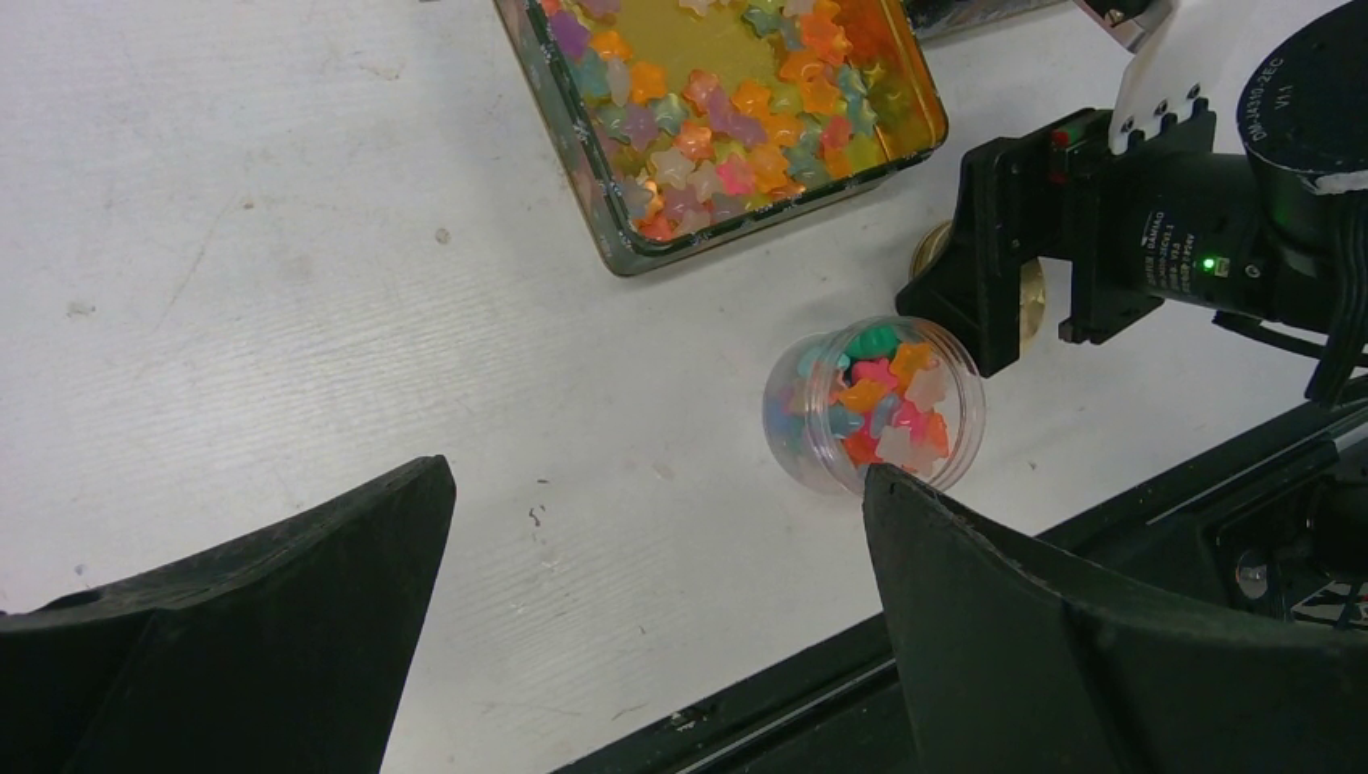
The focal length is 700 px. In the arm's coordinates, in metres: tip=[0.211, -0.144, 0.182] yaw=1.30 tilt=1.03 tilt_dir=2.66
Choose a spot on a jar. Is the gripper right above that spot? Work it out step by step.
Jar: at (788, 423)
Where the gripper would land: (545, 473)
Gap right in the image: about 0.108 m
Gap up in the image: about 0.025 m
Image right, in the arm's axes = (cos(yaw), sin(yaw)) = (cos(1.30), sin(1.30)) = (0.267, 0.964)
Image up, in the arm's axes = (-sin(yaw), cos(yaw)) = (-0.964, 0.267)
Move = gap right * image right + gap up * image up = 0.108 * (0.267, 0.964) + 0.025 * (-0.964, 0.267) = (0.005, 0.111) m
Goal = tip + move = (0.211, -0.144) + (0.005, 0.111) = (0.216, -0.033) m
Distance to move = sqrt(0.005^2 + 0.111^2) = 0.111 m
Lined up (within 0.02 m)? 0.111 >= 0.02, so no
